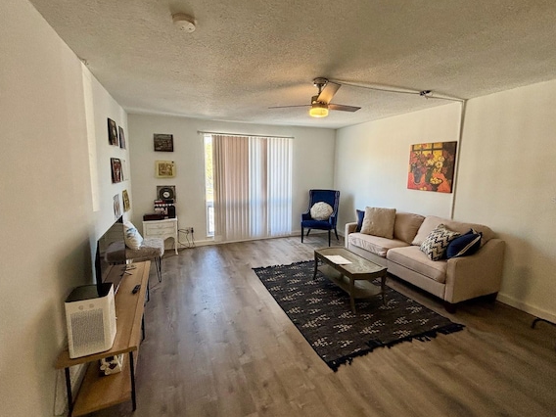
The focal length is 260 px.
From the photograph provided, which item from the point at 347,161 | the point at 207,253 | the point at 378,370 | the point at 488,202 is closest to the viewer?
the point at 378,370

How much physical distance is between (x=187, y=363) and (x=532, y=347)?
2.91 metres

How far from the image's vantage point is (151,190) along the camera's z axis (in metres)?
4.46

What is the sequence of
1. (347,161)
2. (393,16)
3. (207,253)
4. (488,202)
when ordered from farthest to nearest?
(347,161), (207,253), (488,202), (393,16)

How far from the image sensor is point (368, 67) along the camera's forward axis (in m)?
2.16

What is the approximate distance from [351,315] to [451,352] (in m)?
0.85

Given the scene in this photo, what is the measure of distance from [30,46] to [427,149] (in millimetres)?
4261

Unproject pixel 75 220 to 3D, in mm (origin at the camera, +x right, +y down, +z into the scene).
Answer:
(-1471, 86, 1856)

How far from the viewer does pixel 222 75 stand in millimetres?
2372

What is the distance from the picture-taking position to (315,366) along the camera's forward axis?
2040 millimetres

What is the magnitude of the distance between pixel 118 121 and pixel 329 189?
4.22 metres

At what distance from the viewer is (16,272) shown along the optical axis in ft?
3.77

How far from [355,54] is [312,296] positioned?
98.3 inches

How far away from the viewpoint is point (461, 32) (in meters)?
1.60

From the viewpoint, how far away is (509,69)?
7.26ft

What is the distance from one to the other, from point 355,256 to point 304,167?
281 cm

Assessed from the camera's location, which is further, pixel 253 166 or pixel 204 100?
pixel 253 166

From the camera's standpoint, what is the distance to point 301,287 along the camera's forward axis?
330 cm

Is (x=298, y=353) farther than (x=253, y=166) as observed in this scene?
No

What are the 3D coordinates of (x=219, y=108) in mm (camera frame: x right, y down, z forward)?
(-852, -1467, 3689)

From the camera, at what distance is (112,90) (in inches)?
112

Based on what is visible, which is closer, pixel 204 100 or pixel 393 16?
pixel 393 16

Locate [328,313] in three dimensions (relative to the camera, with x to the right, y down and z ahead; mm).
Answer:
(524, 1093, 2735)
